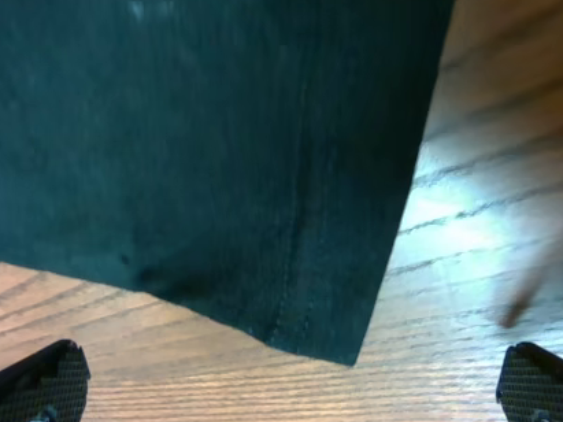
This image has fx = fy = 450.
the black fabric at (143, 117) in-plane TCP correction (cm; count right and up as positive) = [-2.9, 5.0]
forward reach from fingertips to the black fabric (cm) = 1.3
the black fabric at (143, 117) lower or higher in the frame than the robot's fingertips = higher
